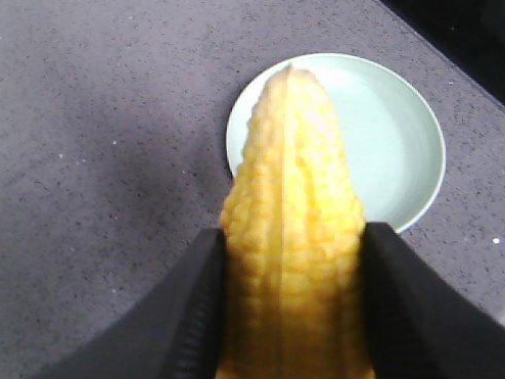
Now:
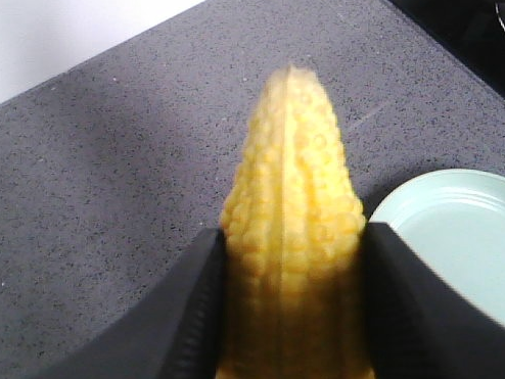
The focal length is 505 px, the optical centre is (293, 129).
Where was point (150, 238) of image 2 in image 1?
[53, 110]
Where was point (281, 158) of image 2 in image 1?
moved
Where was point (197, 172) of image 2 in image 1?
[101, 59]
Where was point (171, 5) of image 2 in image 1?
out of view
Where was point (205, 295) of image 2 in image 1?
on the gripper
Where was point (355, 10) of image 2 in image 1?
out of view
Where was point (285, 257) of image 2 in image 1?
moved
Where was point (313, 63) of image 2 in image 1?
out of view
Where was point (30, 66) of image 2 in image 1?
out of view
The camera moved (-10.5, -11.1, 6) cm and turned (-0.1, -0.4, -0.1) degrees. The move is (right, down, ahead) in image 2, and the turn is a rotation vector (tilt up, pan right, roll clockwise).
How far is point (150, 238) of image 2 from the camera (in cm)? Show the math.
Same point in image 1: (53, 110)
Lens distortion: small
Corrected for the turn = (53, 110) rotated by (0.1, 0.4, 0.1) degrees = (57, 109)
Parallax in y = 109 − 238 = -129 px
Pixels from centre = 109 − 129 = -20 px
Depth = (focal length × move down − pixels from centre × move ahead) / parallax = (505 × (-11.1) − (-20) × 6) / (-129) = (-5605.5 − (-120)) / (-129) = -5485.5 / (-129) = 42.5 cm
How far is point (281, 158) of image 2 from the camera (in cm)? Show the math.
Same point in image 1: it moved, so can't triangulate
Depth ≈ 10.8 cm
